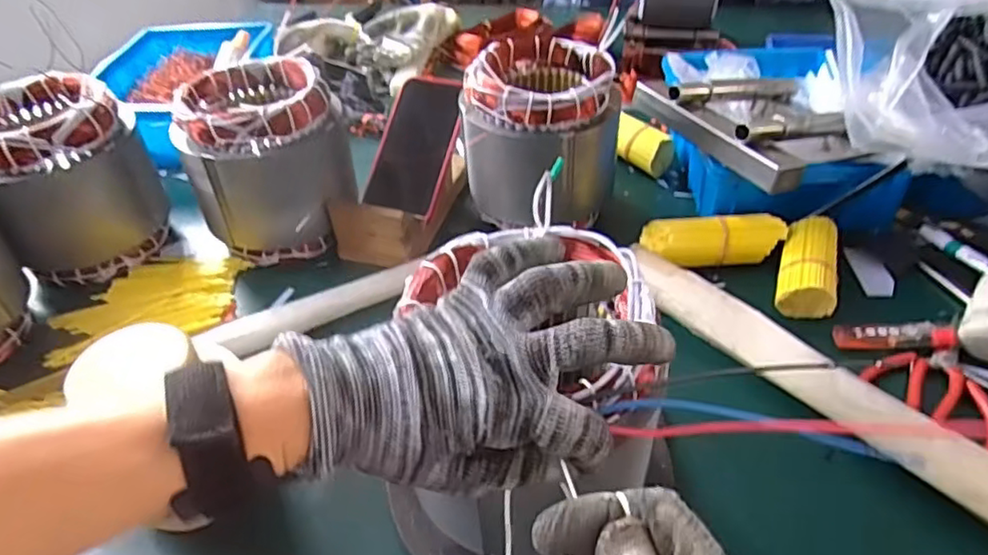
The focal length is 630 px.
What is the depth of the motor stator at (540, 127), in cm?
64.3
